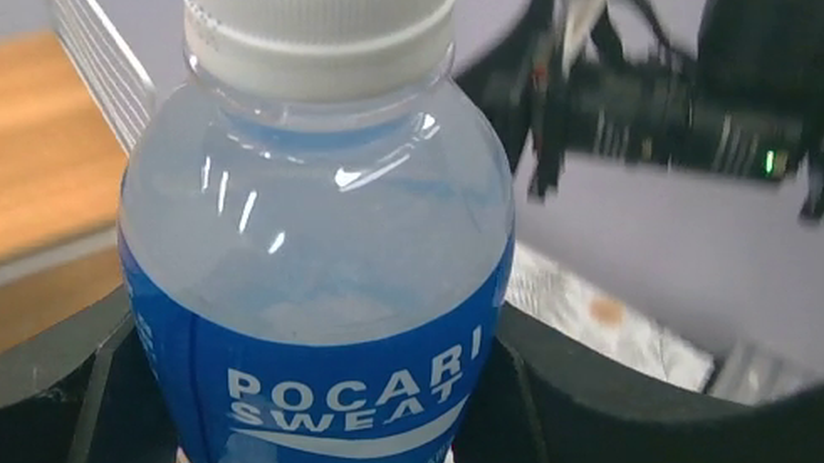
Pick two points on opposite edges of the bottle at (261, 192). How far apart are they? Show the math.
Physical size ≈ 5.5 cm
Endpoints: (121, 192), (511, 192)
Apparent size = 511 - 121 = 390 px
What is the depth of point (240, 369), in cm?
8.1
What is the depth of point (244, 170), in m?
0.080
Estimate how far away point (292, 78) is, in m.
0.070
